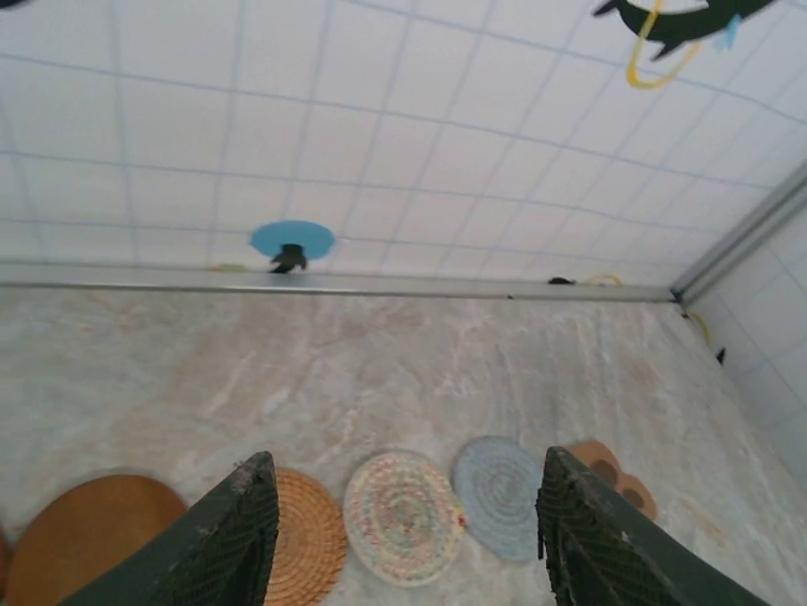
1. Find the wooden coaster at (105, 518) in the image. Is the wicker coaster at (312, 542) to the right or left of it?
Right
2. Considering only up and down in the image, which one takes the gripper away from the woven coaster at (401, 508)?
Up
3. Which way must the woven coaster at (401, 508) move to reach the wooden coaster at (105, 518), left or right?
Left
